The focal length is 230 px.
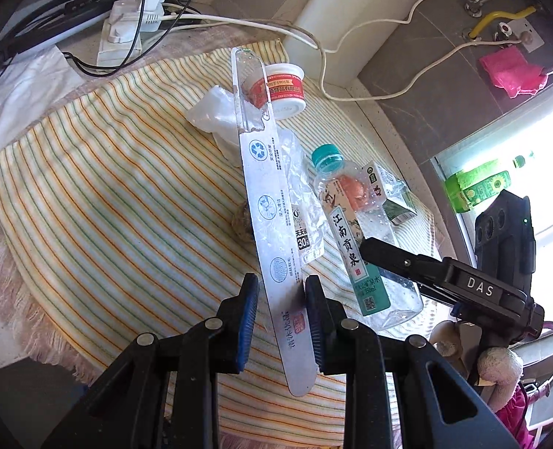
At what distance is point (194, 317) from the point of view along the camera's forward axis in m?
0.14

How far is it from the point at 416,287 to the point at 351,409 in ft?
0.46

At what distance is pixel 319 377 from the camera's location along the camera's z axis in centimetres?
15.4

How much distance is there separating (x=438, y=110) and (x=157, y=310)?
2.022ft

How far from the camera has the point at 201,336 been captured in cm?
6.9

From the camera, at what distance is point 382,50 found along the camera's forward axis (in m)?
0.40

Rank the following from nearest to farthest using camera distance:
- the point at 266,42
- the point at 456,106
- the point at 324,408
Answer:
the point at 324,408, the point at 266,42, the point at 456,106

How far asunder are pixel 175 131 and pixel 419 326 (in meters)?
0.39

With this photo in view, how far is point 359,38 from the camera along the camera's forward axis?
0.34 meters

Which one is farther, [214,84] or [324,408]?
[214,84]

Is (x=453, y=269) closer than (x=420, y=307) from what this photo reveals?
Yes

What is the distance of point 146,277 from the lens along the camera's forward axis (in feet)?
0.41

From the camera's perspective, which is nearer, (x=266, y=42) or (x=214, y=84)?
(x=214, y=84)

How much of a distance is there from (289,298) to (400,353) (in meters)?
0.06

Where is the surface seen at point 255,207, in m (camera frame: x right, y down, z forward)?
(-0.010, -0.008, 0.107)

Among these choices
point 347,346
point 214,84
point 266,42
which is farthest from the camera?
point 266,42

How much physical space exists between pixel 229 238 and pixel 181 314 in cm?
6.9

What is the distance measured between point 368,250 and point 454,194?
464mm

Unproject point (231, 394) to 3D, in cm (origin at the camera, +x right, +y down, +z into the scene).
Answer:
(-3.2, 11.9, 12.5)

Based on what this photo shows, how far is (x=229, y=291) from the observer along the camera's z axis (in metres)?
0.16

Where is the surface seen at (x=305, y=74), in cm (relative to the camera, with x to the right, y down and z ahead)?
(5.8, -30.5, 38.8)

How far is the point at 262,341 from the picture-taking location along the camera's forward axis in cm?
15.3

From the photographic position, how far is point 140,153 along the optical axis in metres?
0.15
